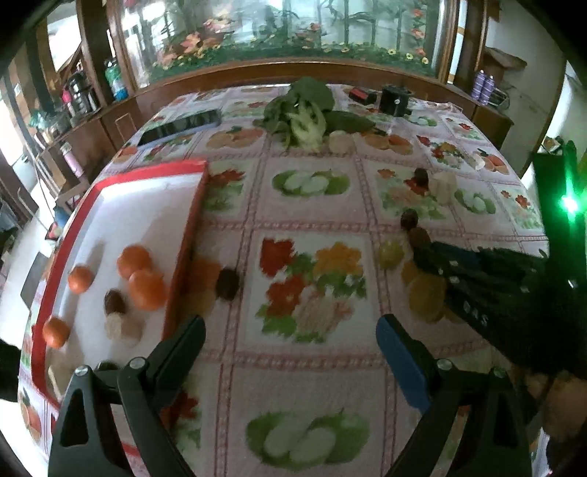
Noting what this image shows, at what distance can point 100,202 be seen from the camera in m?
0.241

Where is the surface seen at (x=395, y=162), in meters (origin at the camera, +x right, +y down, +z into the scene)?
(0.145, -0.124, 0.268)

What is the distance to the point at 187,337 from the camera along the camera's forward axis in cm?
8.7

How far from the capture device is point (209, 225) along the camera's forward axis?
21.6 centimetres

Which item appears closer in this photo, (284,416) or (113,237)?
(284,416)

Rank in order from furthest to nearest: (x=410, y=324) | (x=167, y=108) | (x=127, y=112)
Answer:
1. (x=127, y=112)
2. (x=167, y=108)
3. (x=410, y=324)

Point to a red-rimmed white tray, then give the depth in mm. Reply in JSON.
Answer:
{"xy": [187, 235], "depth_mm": 178}

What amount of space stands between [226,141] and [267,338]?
0.946ft

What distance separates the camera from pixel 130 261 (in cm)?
16.0

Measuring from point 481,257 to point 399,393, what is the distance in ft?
0.416

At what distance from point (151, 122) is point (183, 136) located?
17.3 cm

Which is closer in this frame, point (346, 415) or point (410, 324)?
point (346, 415)

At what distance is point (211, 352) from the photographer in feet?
0.497

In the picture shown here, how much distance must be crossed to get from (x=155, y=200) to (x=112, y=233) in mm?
70

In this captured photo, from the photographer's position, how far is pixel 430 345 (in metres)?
0.147

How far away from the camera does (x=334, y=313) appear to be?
6.56 inches

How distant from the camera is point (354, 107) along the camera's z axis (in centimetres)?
37.7

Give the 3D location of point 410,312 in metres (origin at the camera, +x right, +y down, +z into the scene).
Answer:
(0.100, 0.050, 0.163)
